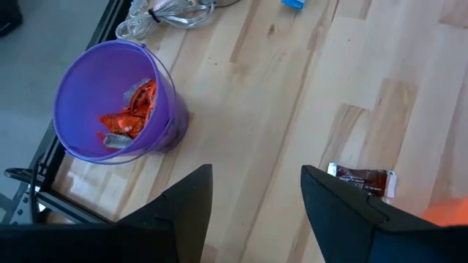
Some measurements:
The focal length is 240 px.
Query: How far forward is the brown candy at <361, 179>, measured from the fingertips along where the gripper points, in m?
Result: 0.157
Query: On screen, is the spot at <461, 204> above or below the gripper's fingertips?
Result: below
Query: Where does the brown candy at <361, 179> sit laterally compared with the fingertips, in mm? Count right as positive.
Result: +144
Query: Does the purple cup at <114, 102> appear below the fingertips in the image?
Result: no
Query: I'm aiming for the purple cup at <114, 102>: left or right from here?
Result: left
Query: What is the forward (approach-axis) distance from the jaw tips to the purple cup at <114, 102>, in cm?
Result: 25.4
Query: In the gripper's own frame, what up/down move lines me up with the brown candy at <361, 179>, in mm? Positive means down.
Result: +96
